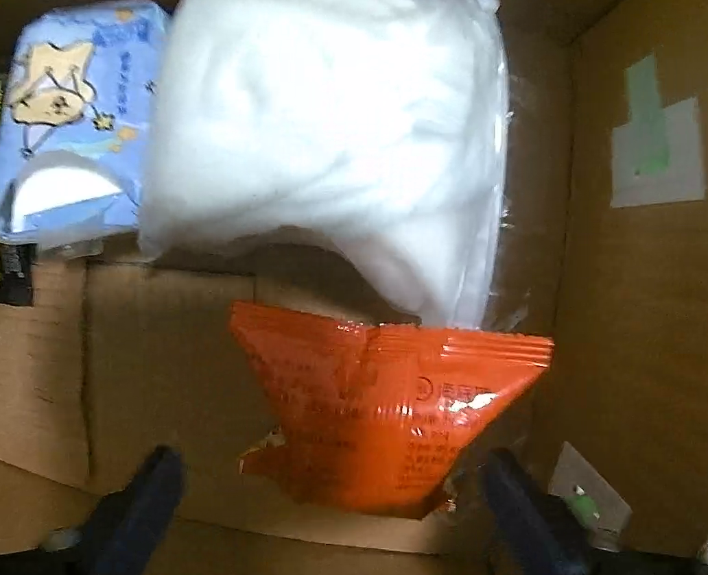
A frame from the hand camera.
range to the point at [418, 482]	4.4 inches
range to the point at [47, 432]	6.8 inches
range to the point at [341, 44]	3.8 inches
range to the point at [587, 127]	5.6 inches
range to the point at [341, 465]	4.3 inches
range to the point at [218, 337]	6.6 inches
